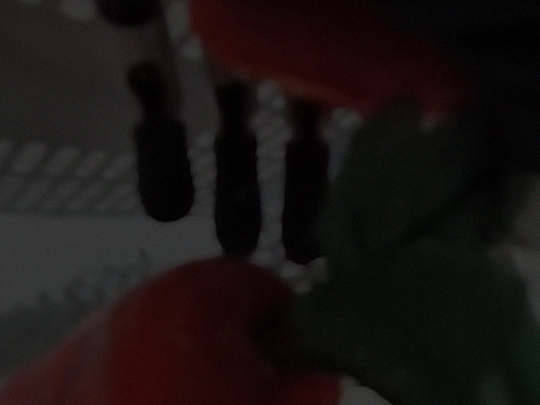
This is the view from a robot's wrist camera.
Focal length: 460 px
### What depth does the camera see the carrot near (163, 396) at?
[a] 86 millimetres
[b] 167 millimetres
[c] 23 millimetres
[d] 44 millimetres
[a] 86 millimetres

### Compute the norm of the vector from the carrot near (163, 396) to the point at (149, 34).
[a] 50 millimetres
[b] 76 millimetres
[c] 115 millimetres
[b] 76 millimetres

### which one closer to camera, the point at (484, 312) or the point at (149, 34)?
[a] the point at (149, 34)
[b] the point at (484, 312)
[b] the point at (484, 312)

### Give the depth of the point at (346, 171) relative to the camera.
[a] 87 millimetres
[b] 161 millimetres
[a] 87 millimetres

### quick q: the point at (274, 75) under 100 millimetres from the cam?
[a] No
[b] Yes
[b] Yes

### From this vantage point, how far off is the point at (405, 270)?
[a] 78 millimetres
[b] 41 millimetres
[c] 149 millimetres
[a] 78 millimetres

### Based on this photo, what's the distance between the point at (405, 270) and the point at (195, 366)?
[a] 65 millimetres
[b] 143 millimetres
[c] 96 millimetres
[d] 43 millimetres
[d] 43 millimetres

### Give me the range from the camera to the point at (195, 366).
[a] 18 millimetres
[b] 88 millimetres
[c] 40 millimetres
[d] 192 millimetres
[b] 88 millimetres

